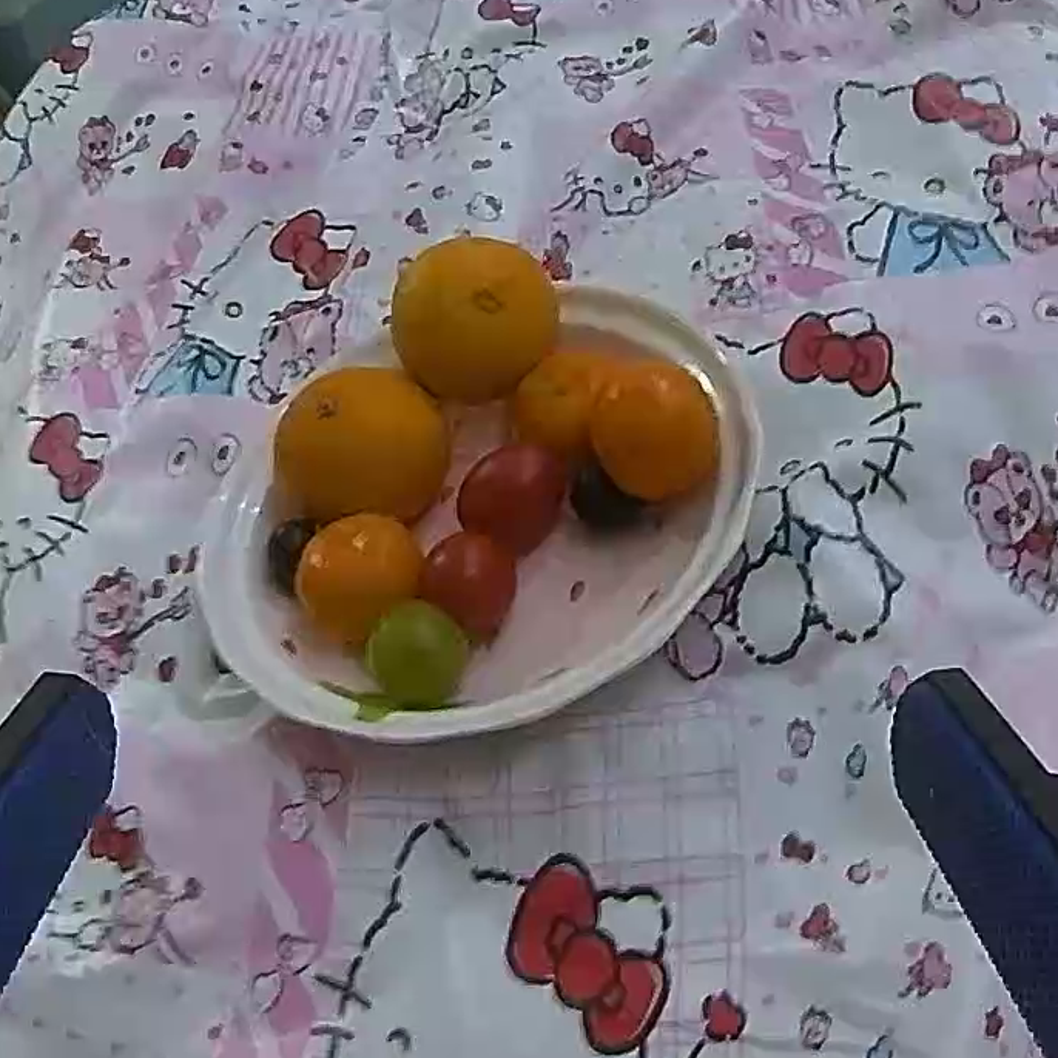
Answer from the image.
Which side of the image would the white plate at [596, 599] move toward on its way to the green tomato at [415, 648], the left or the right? left
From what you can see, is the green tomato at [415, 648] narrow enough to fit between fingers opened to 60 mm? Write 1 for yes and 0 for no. 1
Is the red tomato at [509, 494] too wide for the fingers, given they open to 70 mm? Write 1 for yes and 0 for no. 0
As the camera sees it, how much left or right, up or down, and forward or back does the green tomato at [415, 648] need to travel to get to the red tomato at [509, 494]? right: 28 mm / up: 42 mm / forward: 39 mm
